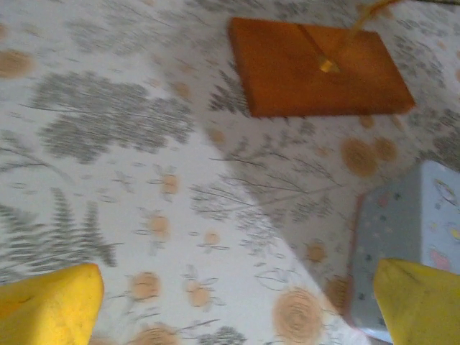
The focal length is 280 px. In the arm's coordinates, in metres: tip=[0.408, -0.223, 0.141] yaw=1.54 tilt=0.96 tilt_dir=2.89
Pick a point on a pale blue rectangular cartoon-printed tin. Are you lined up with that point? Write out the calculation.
Pale blue rectangular cartoon-printed tin: at (407, 219)
Going straight down, the gripper lands at: (186, 297)
Error right in the picture ≈ 0.144 m
Error up in the picture ≈ 0.047 m
Picture right, in the arm's axes = (cos(yaw), sin(yaw)) = (cos(1.54), sin(1.54)) = (0.031, 1.000)
Picture up, in the arm's axes = (-sin(yaw), cos(yaw)) = (-1.000, 0.031)
Move = error right * picture right + error up * picture up = 0.144 * (0.031, 1.000) + 0.047 * (-1.000, 0.031) = (-0.043, 0.145) m
Target = tip + move = (0.408, -0.223) + (-0.043, 0.145) = (0.365, -0.078) m
Distance to move = sqrt((-0.043)^2 + 0.145^2) = 0.151 m
Lined up (within 0.02 m)? 0.151 >= 0.02, so no
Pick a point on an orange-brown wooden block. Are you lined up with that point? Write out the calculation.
Orange-brown wooden block: at (284, 83)
Going straight down, the gripper lands at: (186, 297)
Error right in the picture ≈ 0.083 m
Error up in the picture ≈ 0.200 m
Picture right, in the arm's axes = (cos(yaw), sin(yaw)) = (cos(1.54), sin(1.54)) = (0.031, 1.000)
Picture up, in the arm's axes = (-sin(yaw), cos(yaw)) = (-1.000, 0.031)
Move = error right * picture right + error up * picture up = 0.083 * (0.031, 1.000) + 0.200 * (-1.000, 0.031) = (-0.197, 0.089) m
Target = tip + move = (0.408, -0.223) + (-0.197, 0.089) = (0.211, -0.134) m
Distance to move = sqrt((-0.197)^2 + 0.089^2) = 0.216 m
Lined up (within 0.02 m)? 0.216 >= 0.02, so no
